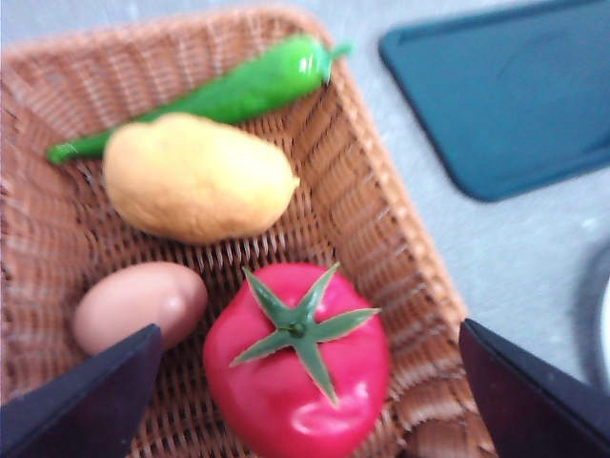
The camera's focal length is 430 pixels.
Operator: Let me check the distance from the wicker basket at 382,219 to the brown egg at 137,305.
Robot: Around 123 millimeters.
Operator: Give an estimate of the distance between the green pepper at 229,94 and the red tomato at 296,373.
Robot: Around 161 millimeters.
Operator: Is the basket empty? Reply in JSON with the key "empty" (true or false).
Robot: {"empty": false}
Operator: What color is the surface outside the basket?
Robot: Light gray
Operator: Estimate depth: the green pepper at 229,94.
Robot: Around 246 millimeters.
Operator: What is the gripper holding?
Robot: Nothing visible
